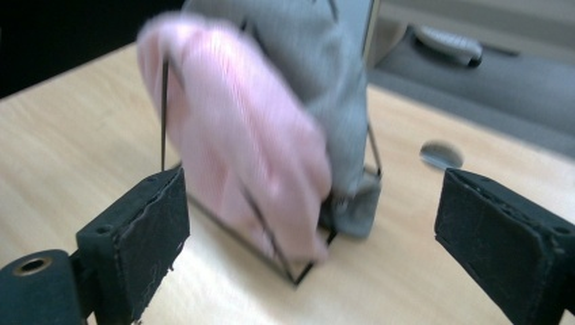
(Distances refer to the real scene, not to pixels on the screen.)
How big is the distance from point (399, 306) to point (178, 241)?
22.5 centimetres

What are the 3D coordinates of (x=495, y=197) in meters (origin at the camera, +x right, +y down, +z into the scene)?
(0.051, 0.008, 0.071)

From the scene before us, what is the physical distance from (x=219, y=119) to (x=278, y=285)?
0.16m

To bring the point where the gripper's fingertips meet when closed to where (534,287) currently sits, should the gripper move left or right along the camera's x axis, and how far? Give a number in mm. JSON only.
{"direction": "right", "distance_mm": 42}

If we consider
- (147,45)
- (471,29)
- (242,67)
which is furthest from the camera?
(471,29)

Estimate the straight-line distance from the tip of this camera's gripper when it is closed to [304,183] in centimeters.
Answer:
6.8

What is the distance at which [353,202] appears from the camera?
11.58 inches

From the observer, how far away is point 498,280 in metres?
0.07

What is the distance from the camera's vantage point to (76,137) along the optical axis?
37.8cm

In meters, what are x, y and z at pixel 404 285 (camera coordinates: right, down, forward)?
(0.104, 0.107, 0.256)

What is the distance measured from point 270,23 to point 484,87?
164.4 centimetres

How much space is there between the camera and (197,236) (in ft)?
0.94

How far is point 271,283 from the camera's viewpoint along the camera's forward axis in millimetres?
256

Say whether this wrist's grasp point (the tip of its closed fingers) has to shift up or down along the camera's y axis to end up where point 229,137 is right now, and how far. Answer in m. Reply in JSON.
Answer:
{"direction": "up", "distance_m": 0.022}

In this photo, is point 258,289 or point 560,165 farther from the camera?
point 560,165

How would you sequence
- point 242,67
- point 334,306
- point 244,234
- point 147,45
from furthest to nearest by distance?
point 244,234 → point 334,306 → point 147,45 → point 242,67

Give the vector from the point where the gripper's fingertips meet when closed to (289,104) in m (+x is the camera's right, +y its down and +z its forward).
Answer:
(-0.007, -0.041, 0.055)

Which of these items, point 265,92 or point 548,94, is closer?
point 265,92

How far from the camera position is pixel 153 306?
0.24 meters

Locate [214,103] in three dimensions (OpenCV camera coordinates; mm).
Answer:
(-37, -31, 155)

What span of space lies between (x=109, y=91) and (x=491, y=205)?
0.51 m

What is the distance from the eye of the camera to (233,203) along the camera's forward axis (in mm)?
240

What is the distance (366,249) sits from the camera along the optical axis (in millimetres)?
277

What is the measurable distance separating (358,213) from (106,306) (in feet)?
0.83

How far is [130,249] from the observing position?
62mm

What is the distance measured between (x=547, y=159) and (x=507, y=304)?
15.70 inches

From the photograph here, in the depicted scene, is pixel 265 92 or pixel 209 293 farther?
pixel 209 293
